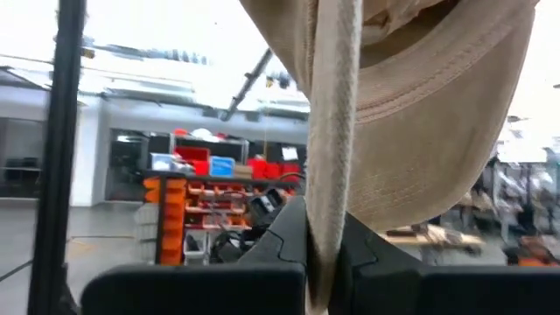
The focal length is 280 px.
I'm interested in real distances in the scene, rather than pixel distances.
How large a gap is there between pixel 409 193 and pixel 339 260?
0.099 meters

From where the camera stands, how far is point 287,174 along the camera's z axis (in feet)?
7.729

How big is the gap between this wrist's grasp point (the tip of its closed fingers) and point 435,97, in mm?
86

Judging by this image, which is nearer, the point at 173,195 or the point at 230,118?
the point at 173,195

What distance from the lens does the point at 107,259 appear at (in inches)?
137.42

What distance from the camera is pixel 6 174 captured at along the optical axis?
14.857 ft

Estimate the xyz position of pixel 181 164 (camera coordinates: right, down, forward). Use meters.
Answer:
(-0.979, 0.046, 2.768)

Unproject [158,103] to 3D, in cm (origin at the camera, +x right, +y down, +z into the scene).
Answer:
(-215.7, -98.1, 494.8)

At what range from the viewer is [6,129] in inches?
178.96

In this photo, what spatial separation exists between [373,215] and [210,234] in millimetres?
2248

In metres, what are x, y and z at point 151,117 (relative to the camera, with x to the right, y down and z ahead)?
(-2.280, -0.735, 4.947)

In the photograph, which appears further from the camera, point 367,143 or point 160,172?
point 160,172

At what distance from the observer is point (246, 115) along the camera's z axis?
5.168 m

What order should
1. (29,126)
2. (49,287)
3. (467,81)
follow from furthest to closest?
(29,126)
(49,287)
(467,81)

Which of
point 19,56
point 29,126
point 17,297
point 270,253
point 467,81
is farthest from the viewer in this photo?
point 29,126

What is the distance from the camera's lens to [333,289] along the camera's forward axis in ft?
0.247

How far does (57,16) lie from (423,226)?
3263 millimetres

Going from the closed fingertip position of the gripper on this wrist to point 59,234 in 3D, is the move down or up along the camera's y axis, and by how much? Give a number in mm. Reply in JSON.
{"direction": "down", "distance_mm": 111}

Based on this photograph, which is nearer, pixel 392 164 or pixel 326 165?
pixel 326 165

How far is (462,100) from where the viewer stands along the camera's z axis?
0.139m

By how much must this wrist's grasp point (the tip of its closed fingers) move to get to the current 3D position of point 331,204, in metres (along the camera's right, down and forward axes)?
(0.002, -0.007, -0.037)

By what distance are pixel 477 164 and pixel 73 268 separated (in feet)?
13.458

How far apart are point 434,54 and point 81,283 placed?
12.027 ft

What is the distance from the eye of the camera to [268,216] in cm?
45.1

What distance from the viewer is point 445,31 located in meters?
0.133

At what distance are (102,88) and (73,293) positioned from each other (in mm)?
3579

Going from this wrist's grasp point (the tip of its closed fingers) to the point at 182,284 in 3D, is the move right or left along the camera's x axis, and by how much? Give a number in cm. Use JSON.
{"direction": "left", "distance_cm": 2.3}
